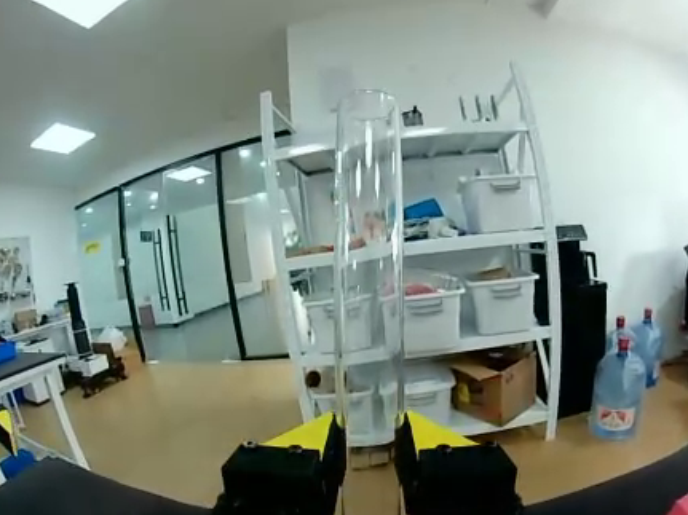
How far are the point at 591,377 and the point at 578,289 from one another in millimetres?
490

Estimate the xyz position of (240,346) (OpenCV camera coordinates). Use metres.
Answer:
(-1.148, 0.947, 3.477)

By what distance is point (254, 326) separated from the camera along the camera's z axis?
138.75 inches

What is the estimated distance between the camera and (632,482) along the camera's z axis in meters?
0.169

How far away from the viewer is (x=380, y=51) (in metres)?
1.770

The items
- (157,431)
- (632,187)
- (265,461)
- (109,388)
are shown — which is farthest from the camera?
(109,388)

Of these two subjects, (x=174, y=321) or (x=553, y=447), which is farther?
(x=174, y=321)

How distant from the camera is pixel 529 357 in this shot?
1300 millimetres

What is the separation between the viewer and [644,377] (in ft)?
3.251

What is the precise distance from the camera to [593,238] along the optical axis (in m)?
1.573

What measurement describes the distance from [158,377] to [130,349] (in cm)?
77.8

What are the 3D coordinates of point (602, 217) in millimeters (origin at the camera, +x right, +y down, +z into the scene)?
(1497, -282, 1551)

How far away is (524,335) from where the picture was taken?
3.991 feet

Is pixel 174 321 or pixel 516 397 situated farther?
pixel 174 321

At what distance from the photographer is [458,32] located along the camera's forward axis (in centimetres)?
167.2

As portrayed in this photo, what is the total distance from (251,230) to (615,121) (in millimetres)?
3272

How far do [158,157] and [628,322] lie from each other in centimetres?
483.2
